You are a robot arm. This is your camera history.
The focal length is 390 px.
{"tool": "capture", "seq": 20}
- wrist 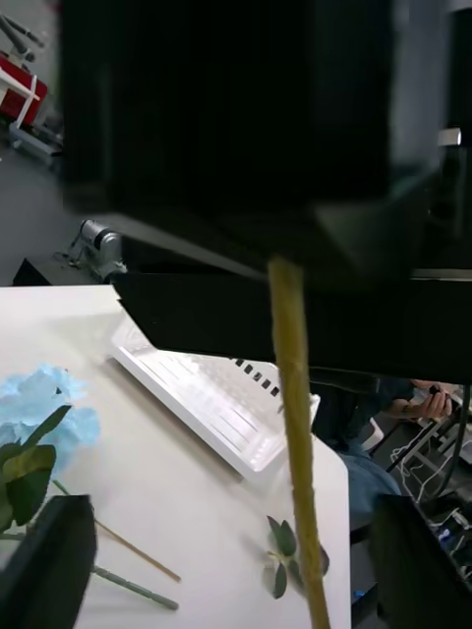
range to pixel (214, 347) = 8.9 centimeters.
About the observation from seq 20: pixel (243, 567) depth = 46.4 centimeters.
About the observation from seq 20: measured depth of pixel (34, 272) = 208.8 centimeters.
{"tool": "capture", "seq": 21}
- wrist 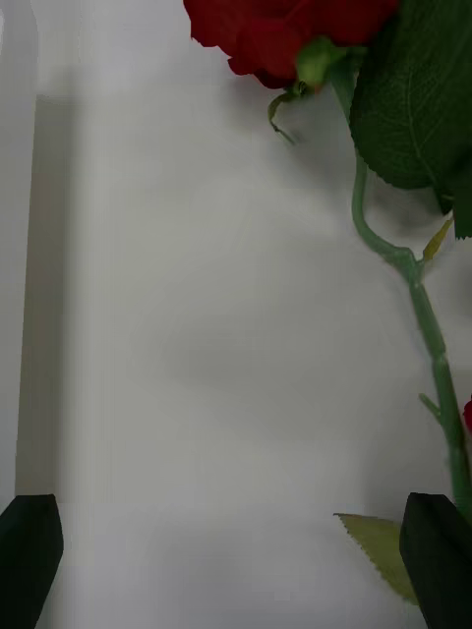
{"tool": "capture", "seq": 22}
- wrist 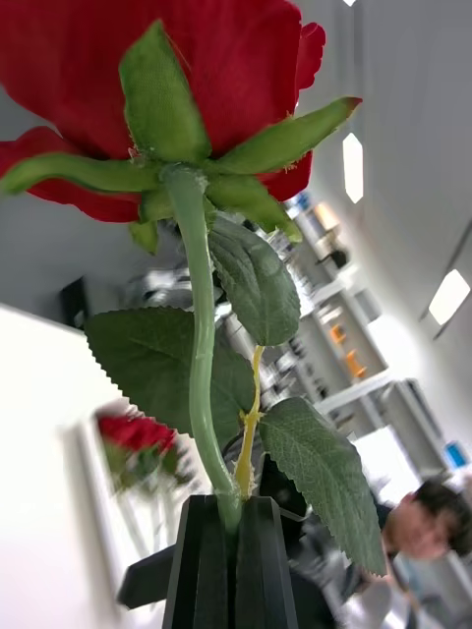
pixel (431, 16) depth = 265.9 centimeters.
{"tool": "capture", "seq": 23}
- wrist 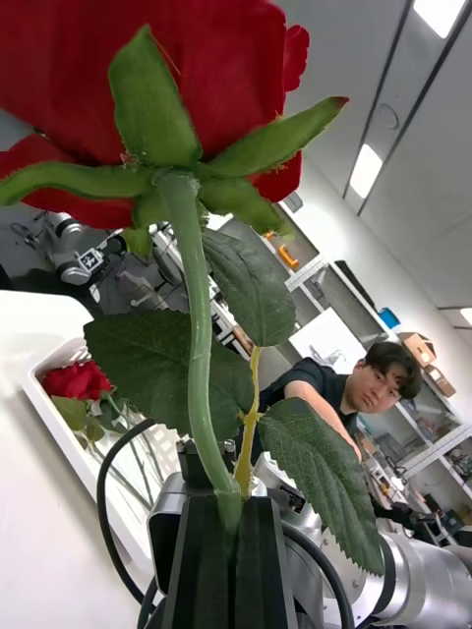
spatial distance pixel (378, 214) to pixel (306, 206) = 110.7 centimeters.
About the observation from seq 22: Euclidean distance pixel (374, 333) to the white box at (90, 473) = 542.0 centimeters.
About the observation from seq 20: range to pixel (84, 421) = 35.3 centimeters.
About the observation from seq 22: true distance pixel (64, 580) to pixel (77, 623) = 5.4 centimeters.
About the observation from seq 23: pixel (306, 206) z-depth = 565.6 centimeters.
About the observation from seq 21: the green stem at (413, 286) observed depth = 15.4 centimeters.
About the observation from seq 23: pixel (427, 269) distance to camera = 478.7 centimeters.
